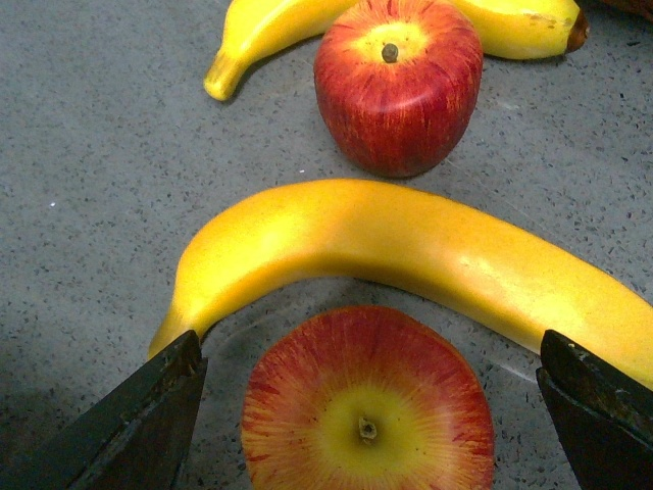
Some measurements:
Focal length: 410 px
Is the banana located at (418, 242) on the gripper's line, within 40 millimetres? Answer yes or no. Yes
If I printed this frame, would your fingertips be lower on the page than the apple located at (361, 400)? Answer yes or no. No.
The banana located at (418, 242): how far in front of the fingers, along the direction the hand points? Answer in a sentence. Along the tool axis, the banana located at (418, 242) sits beyond the tool tip by 2.0 inches.
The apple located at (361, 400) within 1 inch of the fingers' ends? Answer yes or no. Yes
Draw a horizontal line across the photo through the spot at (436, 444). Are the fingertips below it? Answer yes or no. No.
